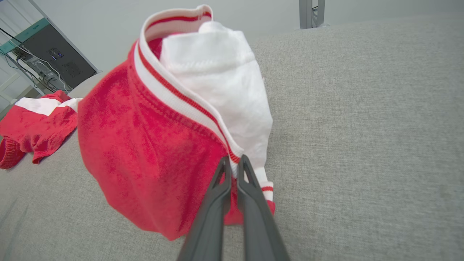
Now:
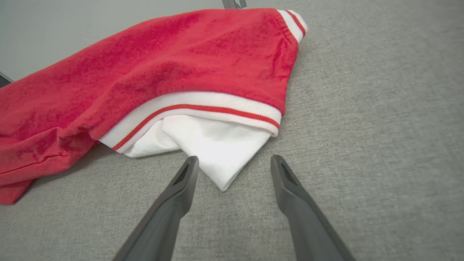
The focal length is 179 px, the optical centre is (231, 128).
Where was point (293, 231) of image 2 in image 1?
on the gripper
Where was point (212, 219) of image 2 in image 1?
out of view
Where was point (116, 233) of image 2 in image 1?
out of view
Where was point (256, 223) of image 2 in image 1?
out of view
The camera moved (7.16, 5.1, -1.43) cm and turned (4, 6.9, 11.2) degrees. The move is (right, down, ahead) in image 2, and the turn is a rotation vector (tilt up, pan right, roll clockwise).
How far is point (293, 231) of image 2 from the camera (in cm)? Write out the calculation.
In image 1: it moves with the camera, so can't triangulate
Depth by eye ≈ 7.1 cm
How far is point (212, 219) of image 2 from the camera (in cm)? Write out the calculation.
In image 1: out of view, so can't triangulate
Depth by eye ≈ 9.7 cm
